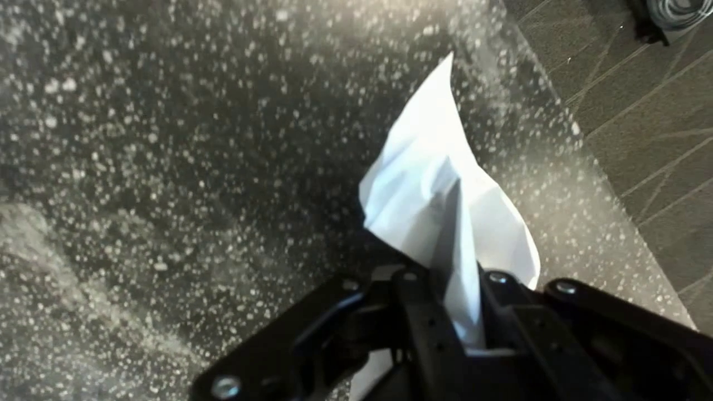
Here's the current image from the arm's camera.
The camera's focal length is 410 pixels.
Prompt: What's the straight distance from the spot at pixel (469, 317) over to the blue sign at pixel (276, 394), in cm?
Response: I can't find the blue sign in this picture.

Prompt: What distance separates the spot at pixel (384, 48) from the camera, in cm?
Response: 14.7 cm

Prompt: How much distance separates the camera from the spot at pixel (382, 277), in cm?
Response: 14.0 cm

